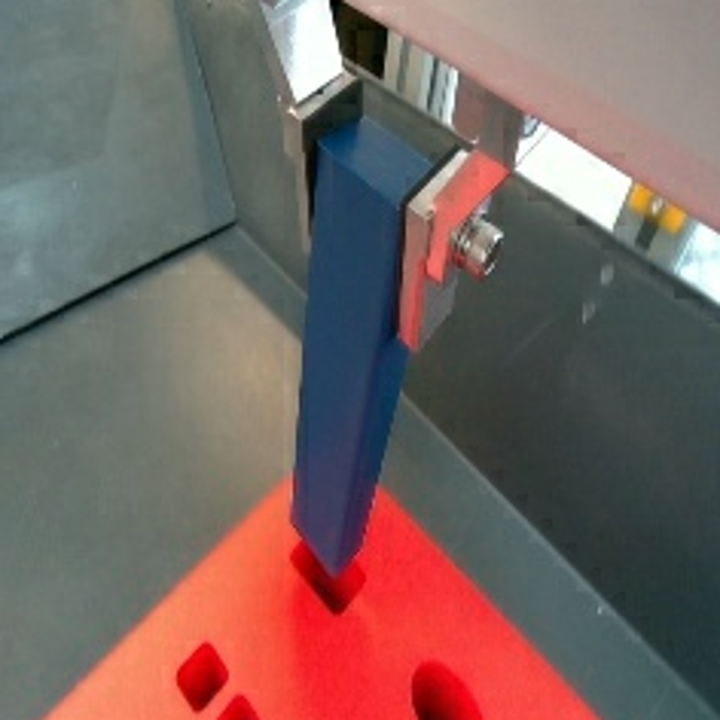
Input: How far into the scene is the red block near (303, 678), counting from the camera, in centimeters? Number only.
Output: 21.3
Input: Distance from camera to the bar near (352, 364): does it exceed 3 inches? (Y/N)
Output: Y
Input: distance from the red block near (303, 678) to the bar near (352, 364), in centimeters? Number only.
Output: 12.6
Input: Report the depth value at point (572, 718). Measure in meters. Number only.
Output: 0.218
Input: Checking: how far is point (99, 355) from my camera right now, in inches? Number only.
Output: 14.4
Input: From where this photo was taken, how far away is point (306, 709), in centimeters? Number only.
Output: 20.6
